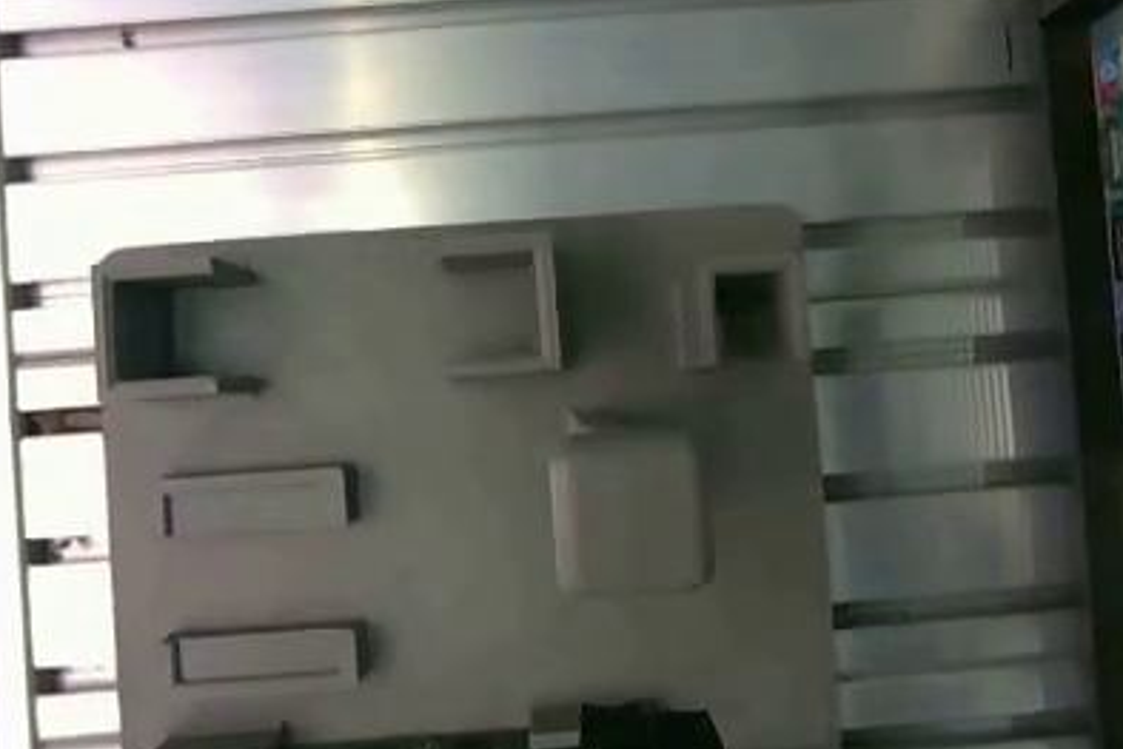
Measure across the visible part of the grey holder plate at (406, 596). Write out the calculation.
True size ~ 21.6 cm
Edges: (116, 587), (824, 540)
Apparent size = sqrt((824 - 116)**2 + (587 - 540)**2) = 710 px
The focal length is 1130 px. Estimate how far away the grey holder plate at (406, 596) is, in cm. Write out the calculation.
Distance from the camera = focal length * true size / apparent size = 1130 * 21.6 / 710 = 34.4 cm
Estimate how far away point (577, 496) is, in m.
0.207
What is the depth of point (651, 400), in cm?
34.6
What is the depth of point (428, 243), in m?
0.346
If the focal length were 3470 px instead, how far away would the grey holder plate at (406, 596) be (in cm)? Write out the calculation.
Distance from the camera = focal length * true size / apparent size = 3470 * 21.6 / 710 = 105.6 cm
